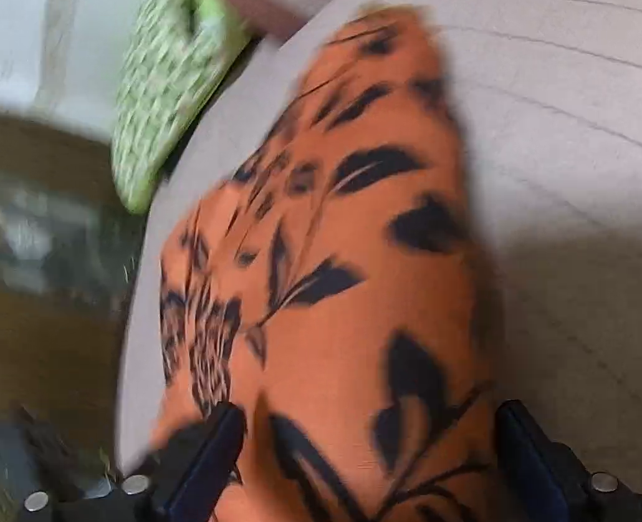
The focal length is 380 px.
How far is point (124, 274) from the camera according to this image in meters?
1.031

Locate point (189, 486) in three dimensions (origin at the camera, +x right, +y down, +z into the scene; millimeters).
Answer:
(-33, 52, 76)

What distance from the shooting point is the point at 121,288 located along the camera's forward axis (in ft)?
3.365

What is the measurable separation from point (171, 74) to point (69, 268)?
0.704 meters

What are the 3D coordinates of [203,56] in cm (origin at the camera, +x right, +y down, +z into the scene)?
(-18.0, -30.4, 50.0)

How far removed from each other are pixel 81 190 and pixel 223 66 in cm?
70.7

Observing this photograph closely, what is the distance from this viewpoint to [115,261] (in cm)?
101.9

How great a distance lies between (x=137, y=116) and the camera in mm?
615

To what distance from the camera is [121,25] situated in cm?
71.6

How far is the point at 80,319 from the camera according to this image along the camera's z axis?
3.116 ft

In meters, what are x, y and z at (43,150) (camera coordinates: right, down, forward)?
(-0.822, -0.336, 0.889)

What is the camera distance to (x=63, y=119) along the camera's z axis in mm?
916

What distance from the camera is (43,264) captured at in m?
0.894

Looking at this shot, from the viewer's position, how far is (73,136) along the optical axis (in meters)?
0.936

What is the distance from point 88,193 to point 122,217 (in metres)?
0.132
